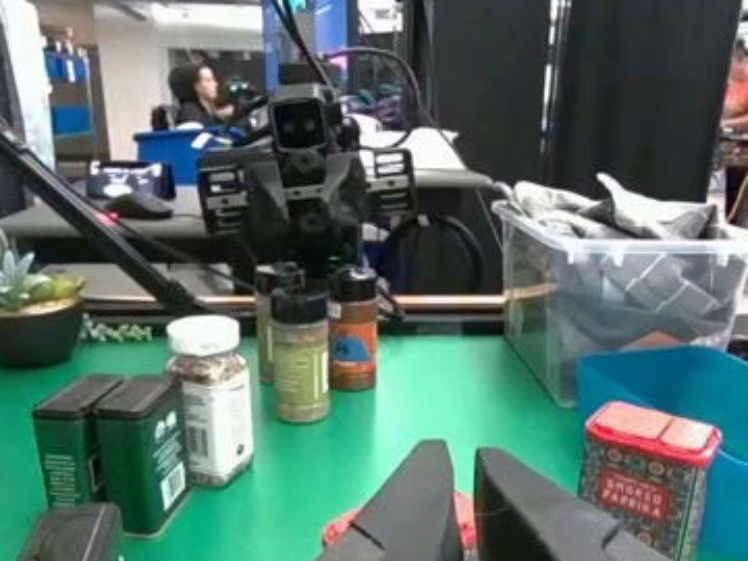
- If detections are sorted by top-left-origin y in ascending order, which comes first, the red lid @ column 636, row 426 or the dark-lidded jar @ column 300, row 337?
- The dark-lidded jar
- If the dark lid @ column 69, row 404 is nudged a bit to the left in the camera view, does the horizontal gap between it and the dark-lidded jar shrink?
- No
- Suppose the dark lid @ column 69, row 404 and the red lid @ column 636, row 426 swapped spots. In the image, which side of the dark lid @ column 69, row 404 would the red lid @ column 636, row 426 then be on: right or left?
- Left
- Sweeping upward from the bottom border of the picture, would the red lid @ column 636, row 426 be reached before the dark-lidded jar?
- Yes
- Panning a tight window horizontally from the red lid @ column 636, row 426 toward the dark-lidded jar: is that a pan to the left or right?
- Left
